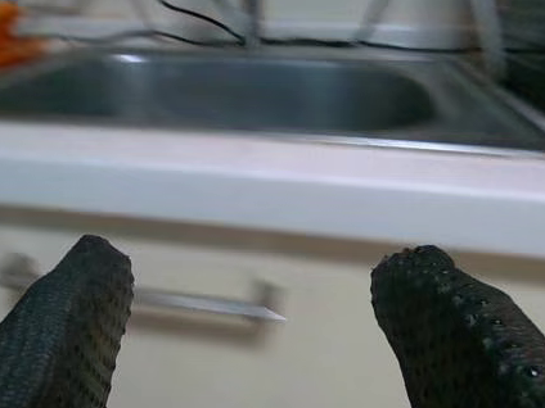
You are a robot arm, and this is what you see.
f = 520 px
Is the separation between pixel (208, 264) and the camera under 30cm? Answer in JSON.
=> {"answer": false}
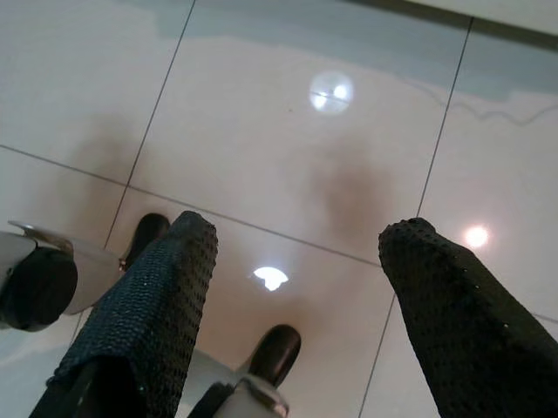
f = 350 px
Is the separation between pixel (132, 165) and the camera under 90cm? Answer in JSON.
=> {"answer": true}
